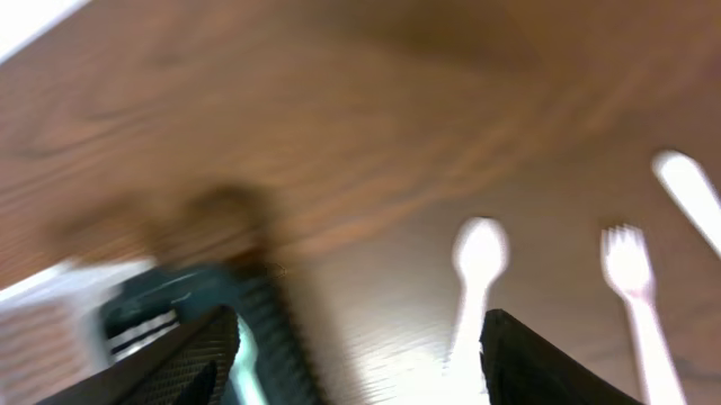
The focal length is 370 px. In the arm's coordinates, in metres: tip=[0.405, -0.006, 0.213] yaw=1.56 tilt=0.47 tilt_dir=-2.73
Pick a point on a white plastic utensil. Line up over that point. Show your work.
White plastic utensil: pixel (677, 169)
Going straight down, the gripper lands at: (412, 242)
Error right in the image: about 0.197 m
Error up in the image: about 0.060 m
Image right, in the arm's axes = (cos(yaw), sin(yaw)) = (cos(1.56), sin(1.56)) = (0.011, 1.000)
Image up, in the arm's axes = (-sin(yaw), cos(yaw)) = (-1.000, 0.011)
Move = error right * image right + error up * image up = 0.197 * (0.011, 1.000) + 0.060 * (-1.000, 0.011) = (-0.058, 0.198) m
New position = tip + move = (0.405, -0.006) + (-0.058, 0.198) = (0.347, 0.192) m
Distance to move = sqrt((-0.058)^2 + 0.198^2) = 0.206 m
Lined up before moving (within 0.02 m)? 0.206 >= 0.02, so no
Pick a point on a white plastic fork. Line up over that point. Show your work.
White plastic fork: pixel (624, 254)
Going straight down, the gripper lands at: (412, 242)
Error right in the image: about 0.162 m
Error up in the image: about -0.005 m
Image right, in the arm's axes = (cos(yaw), sin(yaw)) = (cos(1.56), sin(1.56)) = (0.011, 1.000)
Image up, in the arm's axes = (-sin(yaw), cos(yaw)) = (-1.000, 0.011)
Move = error right * image right + error up * image up = 0.162 * (0.011, 1.000) + (-0.005) * (-1.000, 0.011) = (0.007, 0.162) m
New position = tip + move = (0.405, -0.006) + (0.007, 0.162) = (0.412, 0.156) m
Distance to move = sqrt(0.007^2 + 0.162^2) = 0.162 m
Lined up before moving (within 0.02 m)? 0.162 >= 0.02, so no
